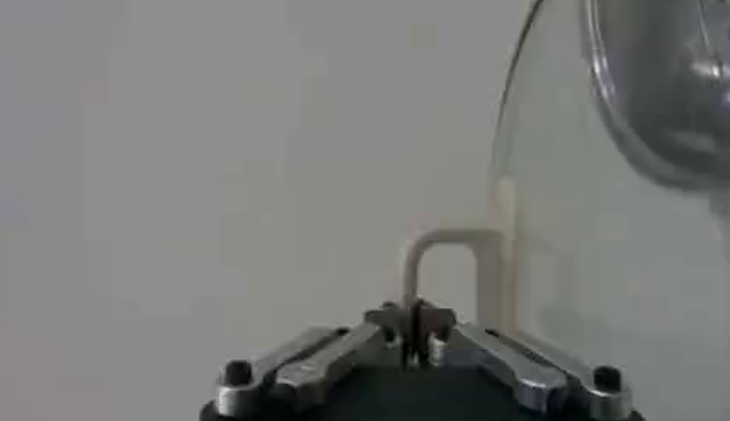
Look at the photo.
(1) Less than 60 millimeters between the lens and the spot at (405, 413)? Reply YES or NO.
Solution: NO
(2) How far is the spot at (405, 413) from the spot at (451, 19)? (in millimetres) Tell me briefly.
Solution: Estimated: 444 millimeters.
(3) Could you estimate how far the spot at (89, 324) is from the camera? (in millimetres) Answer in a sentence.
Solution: It's about 560 millimeters away.
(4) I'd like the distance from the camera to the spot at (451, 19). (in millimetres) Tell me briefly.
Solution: Depth: 504 millimeters.
